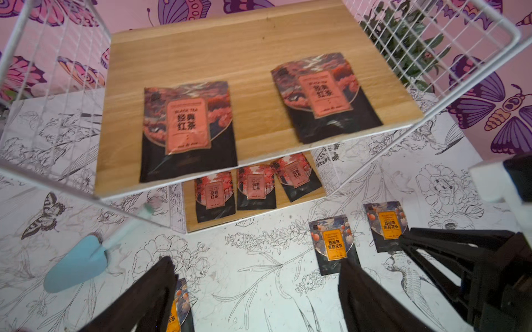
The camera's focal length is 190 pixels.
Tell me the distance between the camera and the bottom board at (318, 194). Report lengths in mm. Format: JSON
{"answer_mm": 391}

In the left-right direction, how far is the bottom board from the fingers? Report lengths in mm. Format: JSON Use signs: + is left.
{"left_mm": -129}

